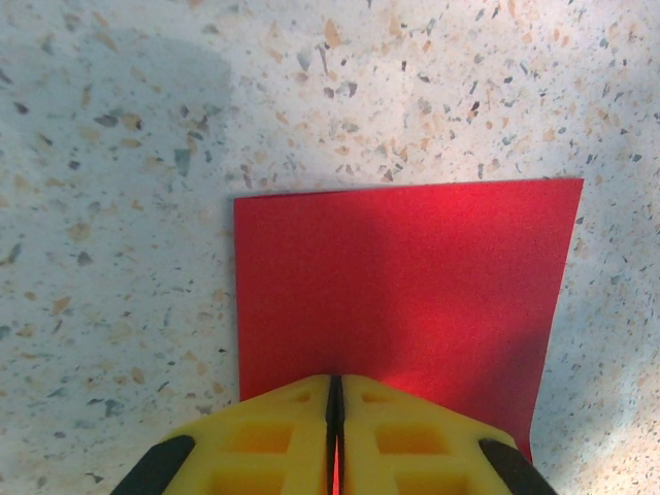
Operator: Estimate the camera's range to the spot at pixel <439, 81>. Reply in plain English.
Robot: I'd say 0.083 meters.
Operator: Farther one, the spot at pixel <647, 370> or the spot at pixel <391, 231>? Reply in plain English.
Robot: The more distant is the spot at pixel <647, 370>.
Operator: The spot at pixel <635, 310> closer than 0.3 meters to the lens? Answer yes or no.
Robot: Yes.
Operator: Is the spot at pixel <172, 160> less than 0.03 meters out from the lens? Answer yes or no.
Robot: No.
